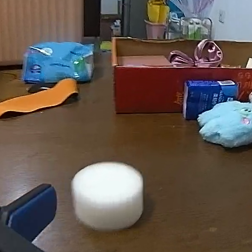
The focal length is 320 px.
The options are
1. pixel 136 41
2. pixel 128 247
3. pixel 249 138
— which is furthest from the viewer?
pixel 136 41

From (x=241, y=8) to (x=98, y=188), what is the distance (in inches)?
69.82

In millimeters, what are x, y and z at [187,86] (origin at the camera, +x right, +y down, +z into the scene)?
(81, -53, 417)

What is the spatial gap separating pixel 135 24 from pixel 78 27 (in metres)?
2.605

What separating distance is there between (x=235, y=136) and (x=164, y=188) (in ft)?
0.367

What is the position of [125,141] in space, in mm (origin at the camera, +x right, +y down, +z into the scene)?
(0, 18, 383)

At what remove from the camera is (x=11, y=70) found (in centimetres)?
65.1

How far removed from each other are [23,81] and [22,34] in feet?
0.390

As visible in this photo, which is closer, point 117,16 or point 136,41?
point 136,41

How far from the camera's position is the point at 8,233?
80 millimetres

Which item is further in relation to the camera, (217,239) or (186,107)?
(186,107)

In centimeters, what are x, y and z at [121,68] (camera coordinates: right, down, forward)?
(-0.6, -7.7, 42.2)

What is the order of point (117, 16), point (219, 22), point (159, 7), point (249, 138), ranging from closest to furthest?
1. point (249, 138)
2. point (219, 22)
3. point (159, 7)
4. point (117, 16)

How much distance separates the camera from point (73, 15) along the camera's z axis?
2.060ft

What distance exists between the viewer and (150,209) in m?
0.271

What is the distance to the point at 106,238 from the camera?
240mm

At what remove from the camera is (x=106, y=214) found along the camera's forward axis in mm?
238

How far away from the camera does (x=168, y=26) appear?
2.410 metres

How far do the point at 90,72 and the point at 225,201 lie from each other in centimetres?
37.9

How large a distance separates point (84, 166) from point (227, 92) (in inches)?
8.57

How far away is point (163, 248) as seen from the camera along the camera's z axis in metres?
0.228

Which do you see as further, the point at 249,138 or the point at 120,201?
the point at 249,138

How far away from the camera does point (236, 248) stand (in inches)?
8.79
